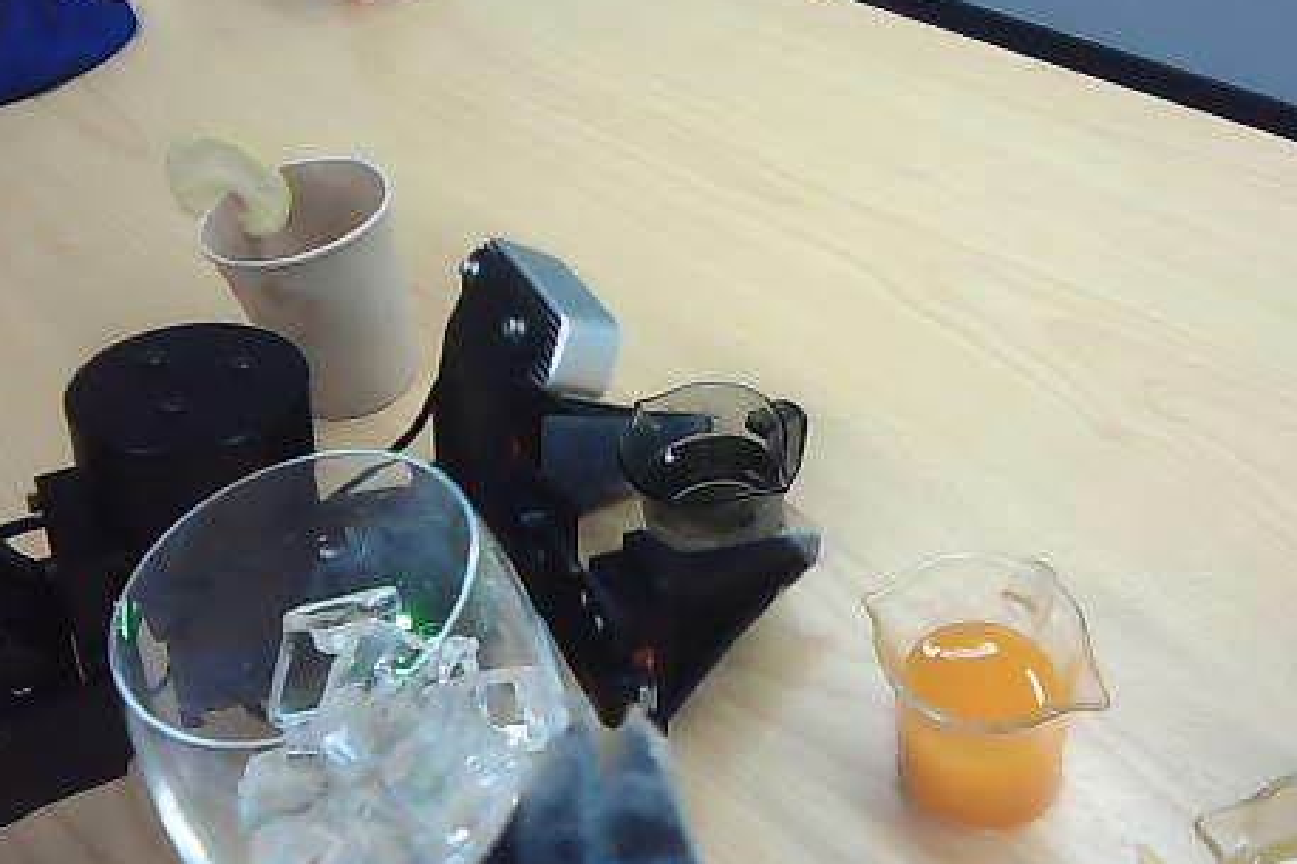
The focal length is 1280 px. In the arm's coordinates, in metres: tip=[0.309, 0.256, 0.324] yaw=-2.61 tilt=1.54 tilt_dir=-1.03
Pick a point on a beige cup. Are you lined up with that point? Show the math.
Beige cup: at (321, 281)
Going straight down, the gripper lands: below the picture
Error right in the picture: about -0.173 m
Error up in the picture: about 0.350 m
Picture right, in the arm's axes = (cos(yaw), sin(yaw)) = (cos(-2.61), sin(-2.61)) = (-0.862, -0.507)
Picture up, in the arm's axes = (-sin(yaw), cos(yaw)) = (0.507, -0.862)
Move = error right * picture right + error up * picture up = -0.173 * (-0.862, -0.507) + 0.350 * (0.507, -0.862) = (0.327, -0.214) m
Goal = tip + move = (0.309, 0.256) + (0.327, -0.214) = (0.636, 0.042) m
Length of the move = sqrt(0.327^2 + (-0.214)^2) = 0.391 m
Lined up (within 0.02 m)? 0.391 >= 0.02, so no
